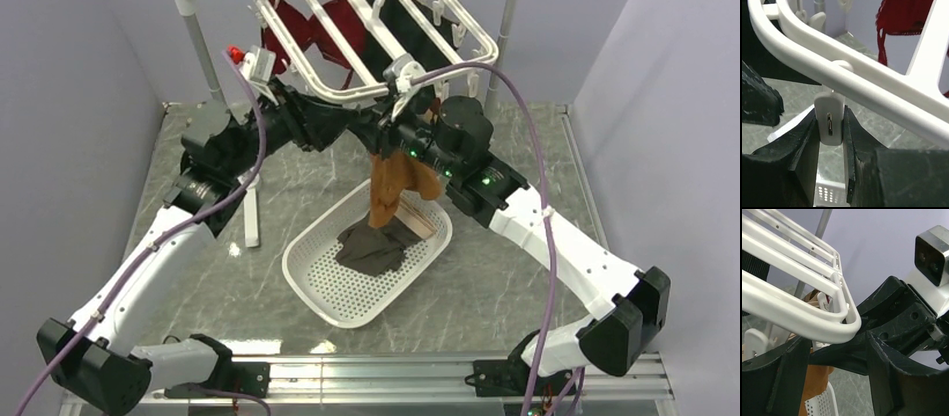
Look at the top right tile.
The distance from the camera to the small white plastic clip seen at (831, 117) is twelve centimetres.
